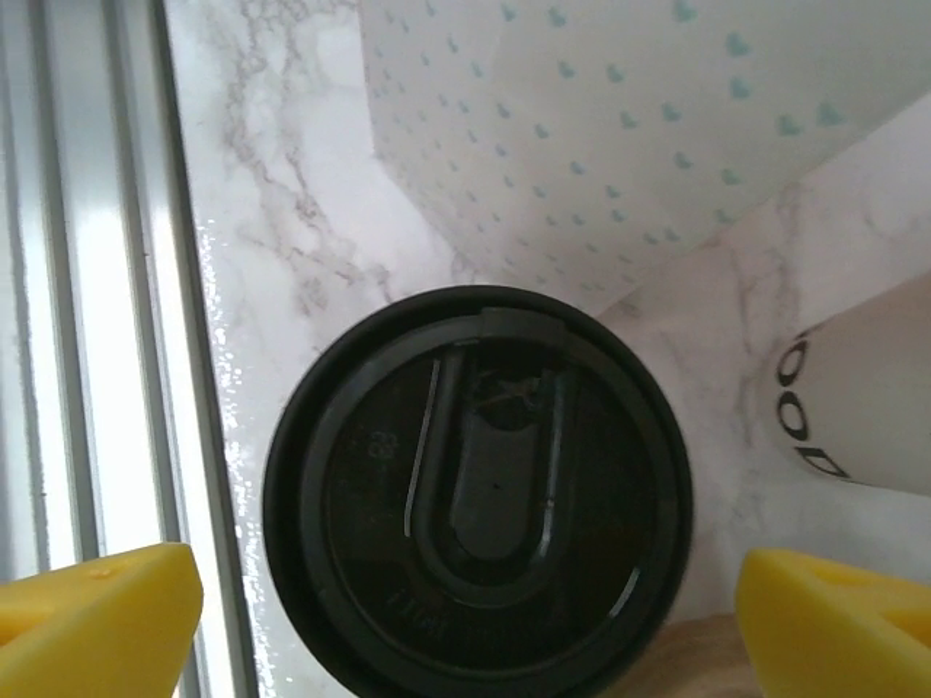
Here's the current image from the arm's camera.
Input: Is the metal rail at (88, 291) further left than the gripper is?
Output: yes
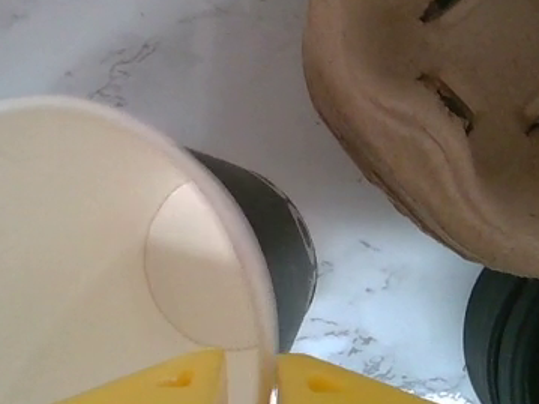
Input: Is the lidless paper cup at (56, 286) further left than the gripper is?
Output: yes
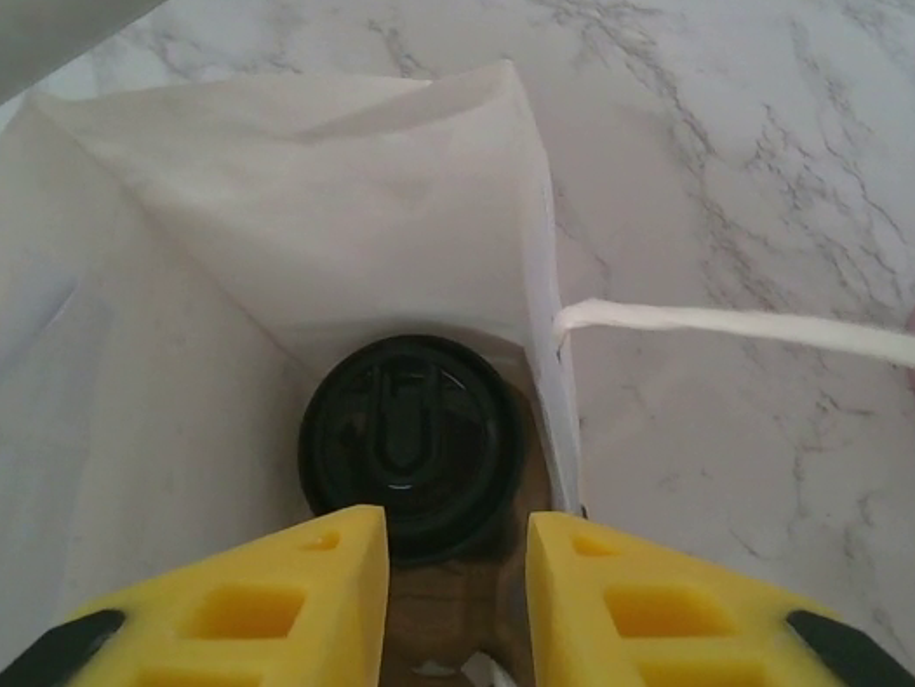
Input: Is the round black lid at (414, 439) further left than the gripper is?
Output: yes
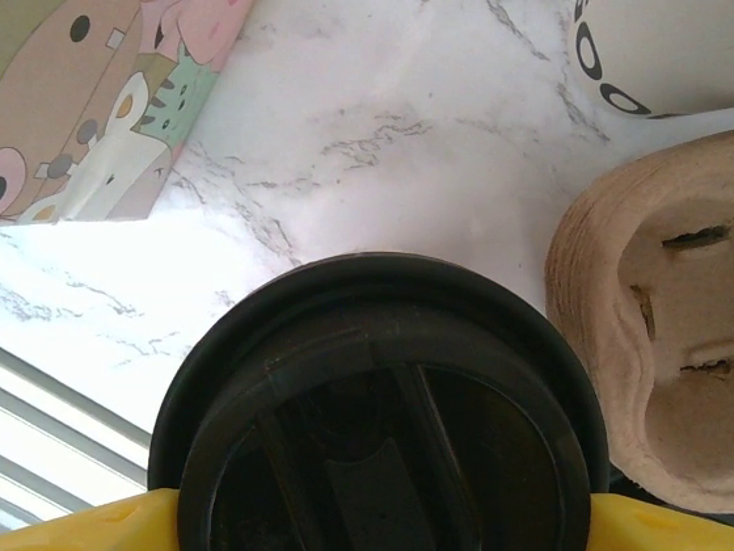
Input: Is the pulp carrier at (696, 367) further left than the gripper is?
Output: no
